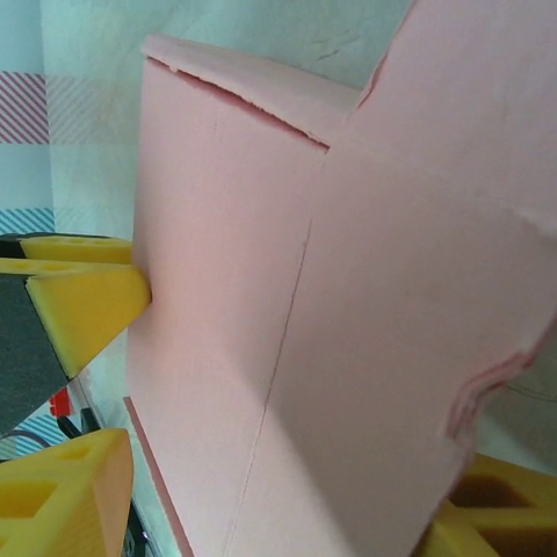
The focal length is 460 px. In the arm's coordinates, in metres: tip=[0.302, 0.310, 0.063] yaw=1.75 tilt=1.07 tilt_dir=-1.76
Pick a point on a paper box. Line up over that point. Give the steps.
Paper box: pixel (355, 290)
Where the gripper would land: (268, 443)
Offset right in the picture ~ 0.025 m
Offset up in the picture ~ 0.036 m
Picture right, in the arm's axes = (cos(yaw), sin(yaw)) = (cos(1.75), sin(1.75)) = (-0.178, 0.984)
Picture up, in the arm's axes = (-sin(yaw), cos(yaw)) = (-0.984, -0.178)
Move = offset right * picture right + offset up * picture up = 0.025 * (-0.178, 0.984) + 0.036 * (-0.984, -0.178) = (-0.040, 0.018) m
Target = tip + move = (0.302, 0.310) + (-0.040, 0.018) = (0.262, 0.328) m
Length of the move = sqrt((-0.040)**2 + 0.018**2) = 0.044 m
Already lined up (within 0.02 m)? 0.044 >= 0.02, so no
